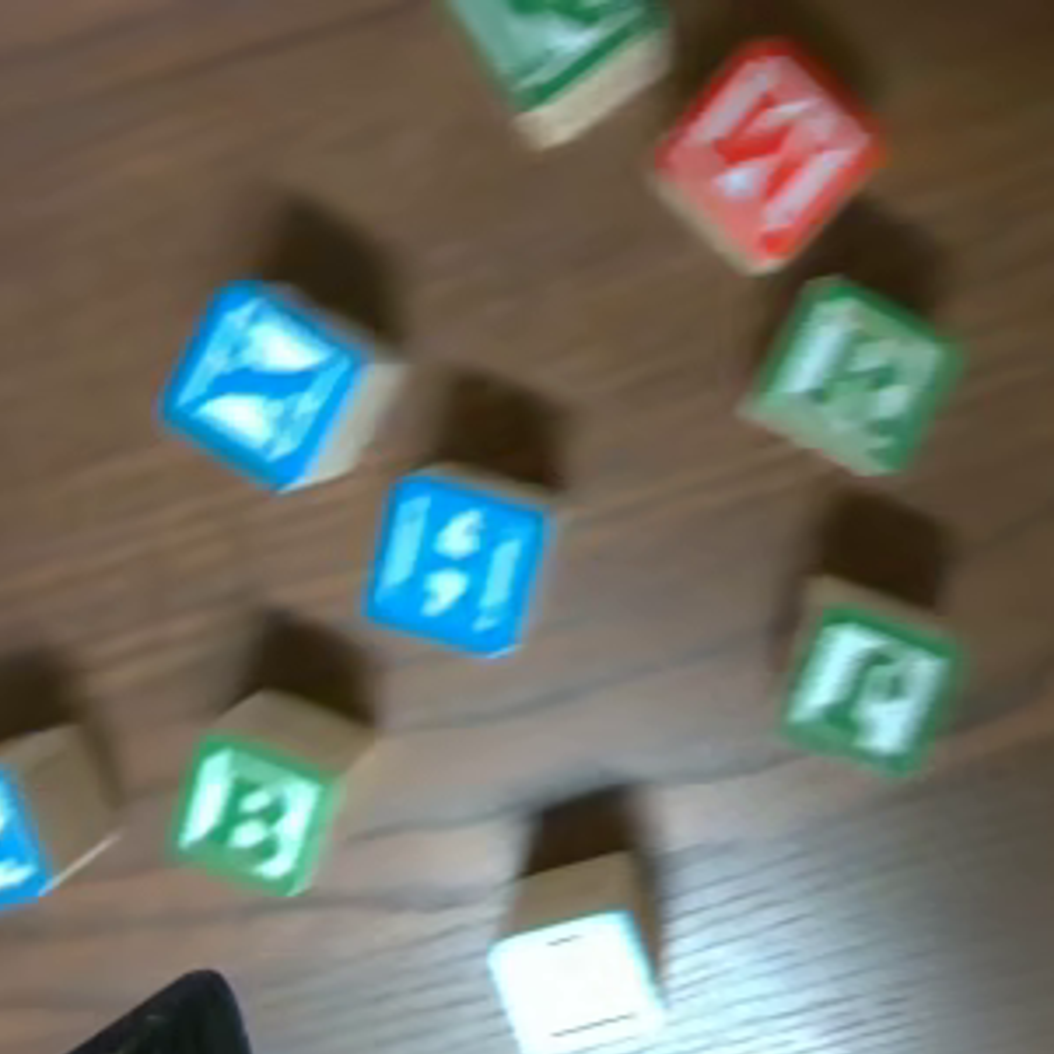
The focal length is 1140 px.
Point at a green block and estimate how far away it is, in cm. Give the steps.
Pixel: (863, 369)
Opposite edges: (782, 340), (931, 417)
Apparent size = sqrt((931 - 782)^2 + (417 - 340)^2) = 168 px
Real size: about 3.2 cm
Distance from the camera = focal length * real size / apparent size = 1140 * 3.2 / 168 = 21.7 cm
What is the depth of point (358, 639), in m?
0.261
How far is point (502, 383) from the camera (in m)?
0.249
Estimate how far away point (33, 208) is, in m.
0.242
